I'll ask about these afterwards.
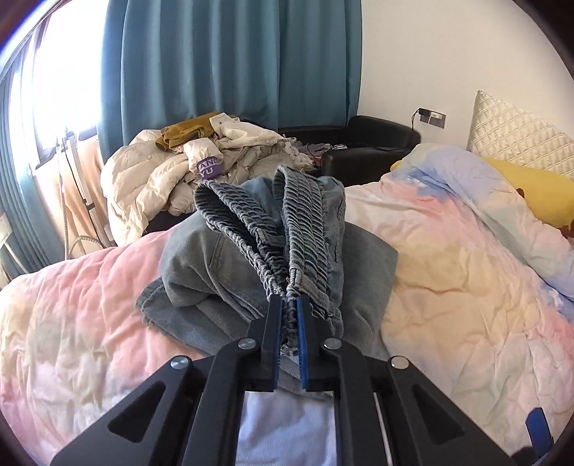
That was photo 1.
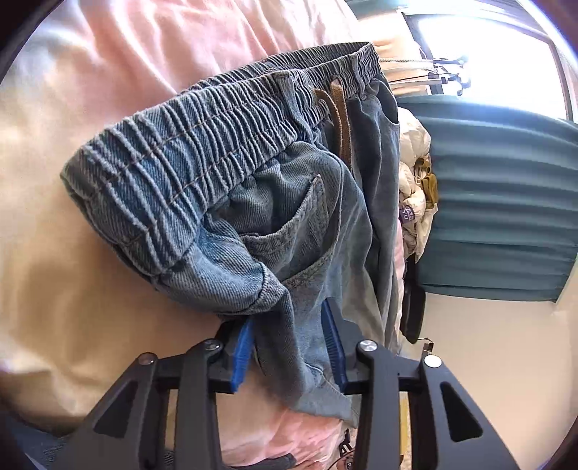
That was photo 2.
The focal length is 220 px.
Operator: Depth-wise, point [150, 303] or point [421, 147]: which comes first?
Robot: point [150, 303]
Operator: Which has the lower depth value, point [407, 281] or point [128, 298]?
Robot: point [128, 298]
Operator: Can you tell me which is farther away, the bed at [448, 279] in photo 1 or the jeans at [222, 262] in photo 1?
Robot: bed
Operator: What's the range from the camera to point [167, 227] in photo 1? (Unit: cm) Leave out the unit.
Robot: 75
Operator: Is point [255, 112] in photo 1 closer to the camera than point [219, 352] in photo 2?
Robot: No
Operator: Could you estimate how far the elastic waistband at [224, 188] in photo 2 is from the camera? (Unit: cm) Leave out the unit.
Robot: 8
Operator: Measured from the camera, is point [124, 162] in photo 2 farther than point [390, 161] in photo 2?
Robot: No
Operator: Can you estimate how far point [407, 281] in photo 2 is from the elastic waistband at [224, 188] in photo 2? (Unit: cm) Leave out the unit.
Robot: 212
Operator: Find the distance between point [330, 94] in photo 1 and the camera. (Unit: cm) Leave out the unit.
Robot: 126
